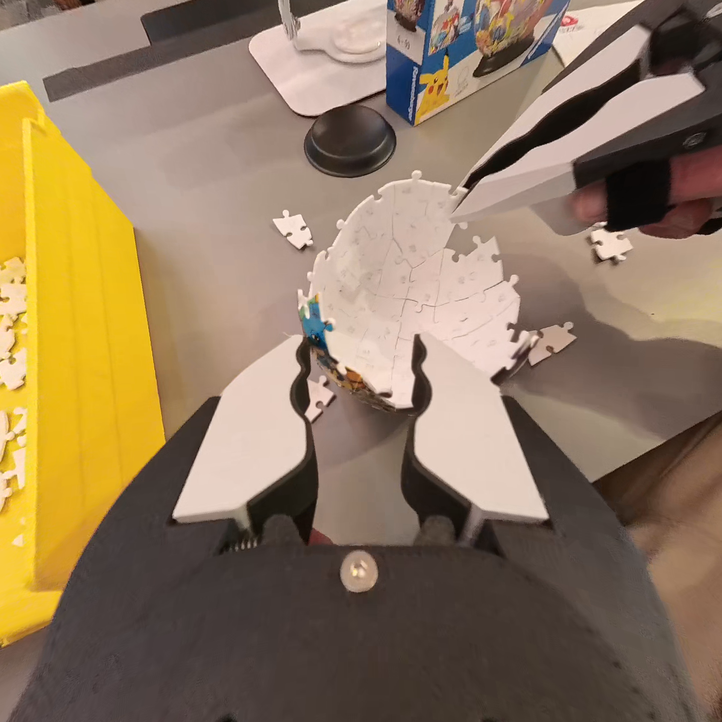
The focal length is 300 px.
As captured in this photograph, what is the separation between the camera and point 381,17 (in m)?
0.350

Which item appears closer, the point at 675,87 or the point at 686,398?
the point at 675,87

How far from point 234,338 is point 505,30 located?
0.374 meters

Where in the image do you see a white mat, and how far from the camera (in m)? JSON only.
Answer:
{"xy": [312, 86], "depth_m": 0.328}

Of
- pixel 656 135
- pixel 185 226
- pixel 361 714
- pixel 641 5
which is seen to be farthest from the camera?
pixel 185 226

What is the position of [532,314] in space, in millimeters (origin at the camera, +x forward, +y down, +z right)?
(234, -36, 132)

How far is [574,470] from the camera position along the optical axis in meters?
0.069

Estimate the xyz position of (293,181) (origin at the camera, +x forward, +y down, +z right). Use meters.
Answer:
(0.289, -0.172, -0.064)

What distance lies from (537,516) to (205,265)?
287 millimetres

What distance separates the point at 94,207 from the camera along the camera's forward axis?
0.718 feet

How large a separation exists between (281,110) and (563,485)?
411 millimetres

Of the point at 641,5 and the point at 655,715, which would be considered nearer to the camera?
the point at 655,715

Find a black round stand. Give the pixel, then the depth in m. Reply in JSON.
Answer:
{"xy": [349, 140], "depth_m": 0.286}

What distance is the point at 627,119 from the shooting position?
4.87 inches

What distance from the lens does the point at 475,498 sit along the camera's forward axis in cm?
6.4

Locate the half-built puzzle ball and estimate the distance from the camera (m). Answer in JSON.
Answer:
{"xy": [390, 281], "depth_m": 0.209}

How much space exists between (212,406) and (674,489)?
0.314 meters

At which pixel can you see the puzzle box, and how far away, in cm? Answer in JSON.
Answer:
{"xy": [469, 58], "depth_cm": 28.0}

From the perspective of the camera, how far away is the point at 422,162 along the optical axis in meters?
0.290

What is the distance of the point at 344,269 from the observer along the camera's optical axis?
19.1 centimetres

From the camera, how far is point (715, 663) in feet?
0.520

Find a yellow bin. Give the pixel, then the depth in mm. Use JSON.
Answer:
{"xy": [78, 312], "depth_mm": 163}
